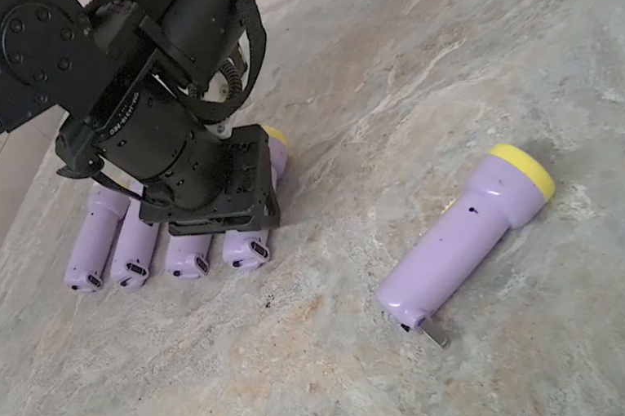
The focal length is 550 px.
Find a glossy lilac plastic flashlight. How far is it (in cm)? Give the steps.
Position in the image: (92, 229)
Edge pixels: (78, 290), (111, 190)
Apparent span = √((111 - 78)² + (290 - 190)²) = 105 px
True span ≈ 10.8 cm
Depth = focal length × true span / apparent span = 550 × 10.8 / 105 = 56.6 cm
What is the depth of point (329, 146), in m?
0.495
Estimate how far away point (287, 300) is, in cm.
43.9
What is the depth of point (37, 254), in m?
0.731
